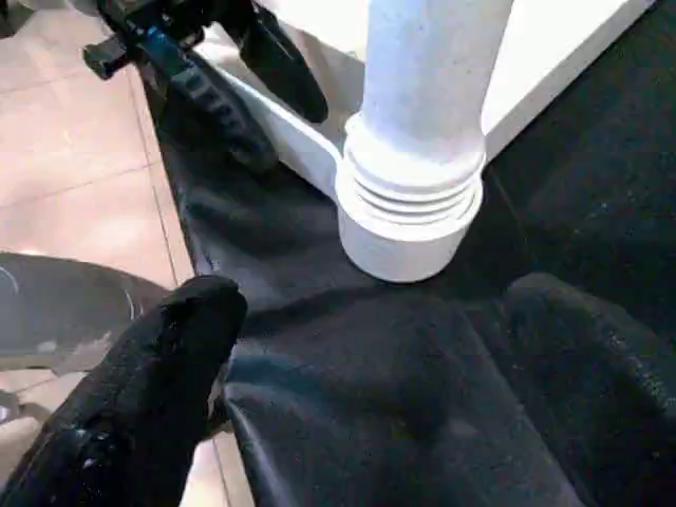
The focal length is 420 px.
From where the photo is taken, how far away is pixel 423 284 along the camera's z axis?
0.180 metres

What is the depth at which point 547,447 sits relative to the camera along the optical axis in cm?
14.6

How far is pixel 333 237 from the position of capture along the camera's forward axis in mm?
192

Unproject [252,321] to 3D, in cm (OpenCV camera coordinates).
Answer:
(-3.5, 2.6, 17.0)

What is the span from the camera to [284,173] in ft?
0.690

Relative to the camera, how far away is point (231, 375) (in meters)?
0.159

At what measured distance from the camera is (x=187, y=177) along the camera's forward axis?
20.8cm

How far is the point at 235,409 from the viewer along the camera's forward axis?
0.499 ft

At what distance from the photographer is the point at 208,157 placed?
0.214 meters

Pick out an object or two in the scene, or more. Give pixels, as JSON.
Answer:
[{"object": "socket", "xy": [408, 227]}]
